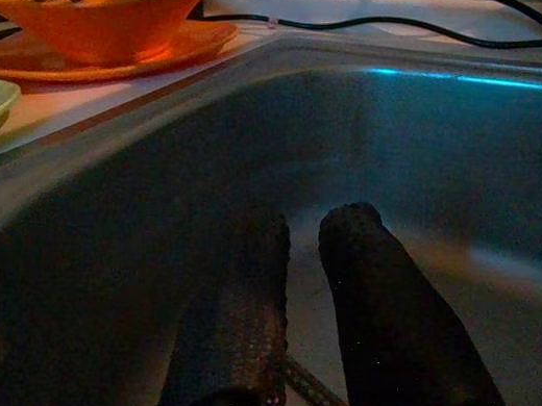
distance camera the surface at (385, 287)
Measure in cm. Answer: Looks like 6.8 cm.
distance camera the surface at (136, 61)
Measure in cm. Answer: Looks like 35.0 cm.
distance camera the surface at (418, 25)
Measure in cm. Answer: Looks like 38.9 cm.
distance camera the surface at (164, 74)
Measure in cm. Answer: Looks like 33.0 cm.
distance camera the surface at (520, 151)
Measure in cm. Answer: Looks like 31.7 cm.
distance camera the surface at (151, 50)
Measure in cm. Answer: Looks like 35.4 cm.
